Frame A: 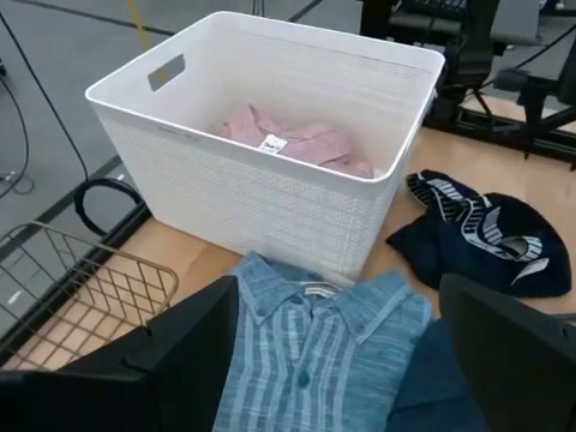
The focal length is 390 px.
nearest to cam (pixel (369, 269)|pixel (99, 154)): pixel (369, 269)
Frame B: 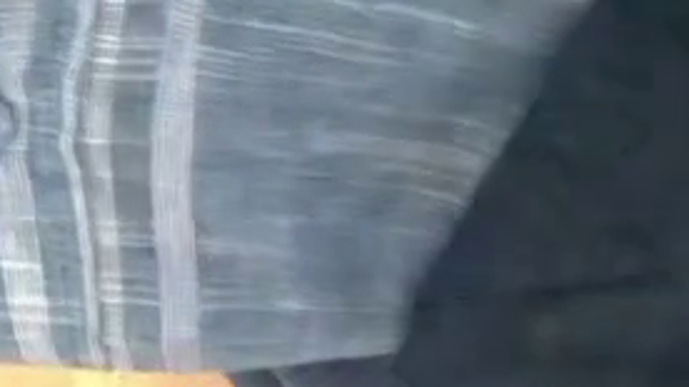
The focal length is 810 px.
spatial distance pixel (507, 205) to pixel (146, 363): 0.091m
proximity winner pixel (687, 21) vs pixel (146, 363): pixel (687, 21)
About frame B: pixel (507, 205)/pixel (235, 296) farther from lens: pixel (235, 296)
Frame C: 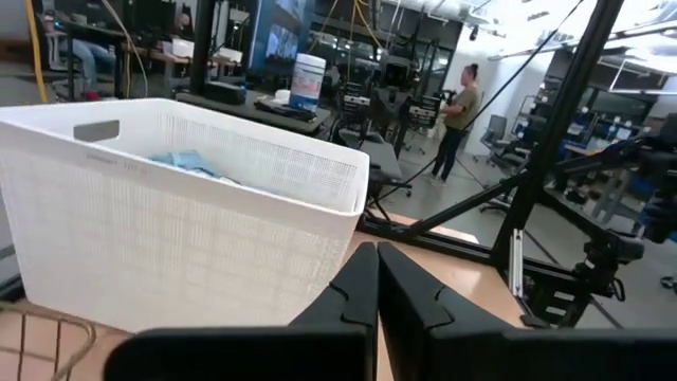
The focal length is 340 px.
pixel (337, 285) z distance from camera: 0.074m
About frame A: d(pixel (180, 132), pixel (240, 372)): 0.245m
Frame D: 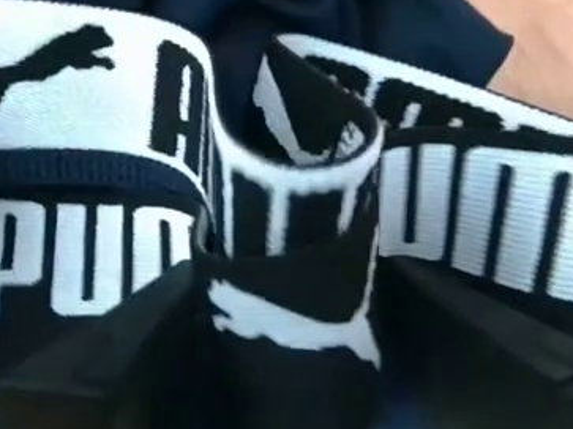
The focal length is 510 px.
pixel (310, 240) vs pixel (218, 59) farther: pixel (218, 59)
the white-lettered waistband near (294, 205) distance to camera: 0.075m
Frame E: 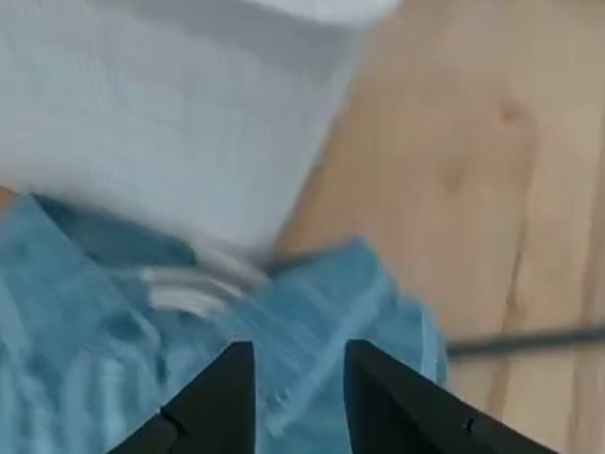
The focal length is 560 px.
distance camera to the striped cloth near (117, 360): 0.224m
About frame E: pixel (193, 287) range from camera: 0.271m
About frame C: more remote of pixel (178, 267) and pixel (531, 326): pixel (531, 326)
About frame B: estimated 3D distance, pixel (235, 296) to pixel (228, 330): 0.010m
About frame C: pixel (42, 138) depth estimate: 0.311m
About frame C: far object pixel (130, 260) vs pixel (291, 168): pixel (291, 168)
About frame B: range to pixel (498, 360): 0.153m
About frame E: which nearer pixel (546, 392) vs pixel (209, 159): pixel (209, 159)
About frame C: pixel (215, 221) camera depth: 0.329m
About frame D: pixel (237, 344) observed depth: 0.083m
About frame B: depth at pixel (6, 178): 0.152m
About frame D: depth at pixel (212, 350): 0.086m
